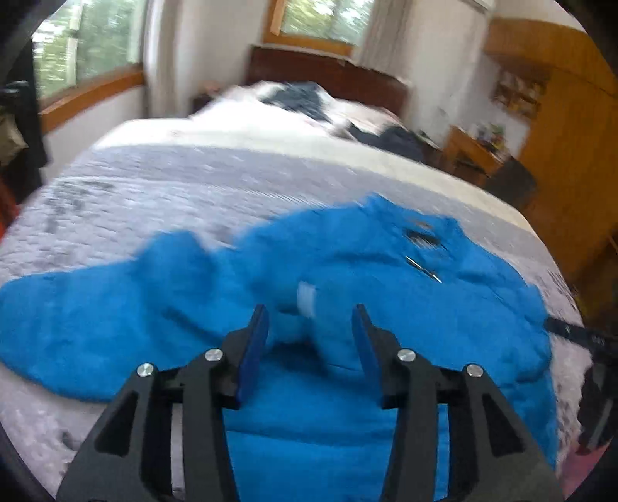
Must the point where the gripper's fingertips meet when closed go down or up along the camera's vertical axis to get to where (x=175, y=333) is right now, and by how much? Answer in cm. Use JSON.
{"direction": "down", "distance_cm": 2.7}

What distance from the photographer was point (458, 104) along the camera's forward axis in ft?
6.863

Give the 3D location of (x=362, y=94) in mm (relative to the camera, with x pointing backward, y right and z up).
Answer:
(-2100, 559, 1733)

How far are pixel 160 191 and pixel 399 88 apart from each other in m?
2.717

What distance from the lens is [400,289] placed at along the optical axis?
252mm

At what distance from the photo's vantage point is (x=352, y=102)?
2148 mm

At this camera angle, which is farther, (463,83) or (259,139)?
(463,83)

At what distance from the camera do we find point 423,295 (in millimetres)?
254

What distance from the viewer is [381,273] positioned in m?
0.265

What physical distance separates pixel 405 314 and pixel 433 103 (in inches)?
119.23

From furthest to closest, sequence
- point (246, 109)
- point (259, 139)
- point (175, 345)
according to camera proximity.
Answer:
point (246, 109)
point (259, 139)
point (175, 345)

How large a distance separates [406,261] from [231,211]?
0.256m

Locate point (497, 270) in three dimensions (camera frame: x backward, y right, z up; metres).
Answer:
(-0.322, 0.327, -0.028)

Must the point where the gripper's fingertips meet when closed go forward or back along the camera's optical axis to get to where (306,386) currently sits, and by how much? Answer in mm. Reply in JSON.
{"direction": "forward", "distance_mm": 40}

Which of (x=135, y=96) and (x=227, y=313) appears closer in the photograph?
(x=227, y=313)

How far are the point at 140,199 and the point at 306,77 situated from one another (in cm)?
244.9

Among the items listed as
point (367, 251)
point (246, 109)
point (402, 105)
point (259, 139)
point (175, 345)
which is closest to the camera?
point (175, 345)

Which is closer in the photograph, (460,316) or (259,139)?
(460,316)

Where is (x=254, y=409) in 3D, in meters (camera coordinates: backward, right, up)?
(-0.151, -0.043, -0.120)

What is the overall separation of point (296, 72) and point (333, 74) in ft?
1.274

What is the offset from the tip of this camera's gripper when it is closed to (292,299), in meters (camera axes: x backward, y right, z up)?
(-0.078, -0.016, -0.005)

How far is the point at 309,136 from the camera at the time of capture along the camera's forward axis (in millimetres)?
585

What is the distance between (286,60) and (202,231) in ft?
8.222

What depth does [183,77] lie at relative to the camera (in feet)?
4.831

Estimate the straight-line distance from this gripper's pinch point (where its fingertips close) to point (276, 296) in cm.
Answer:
8.2

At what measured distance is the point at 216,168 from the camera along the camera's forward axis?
0.395 m

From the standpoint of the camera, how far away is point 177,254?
7.79 inches
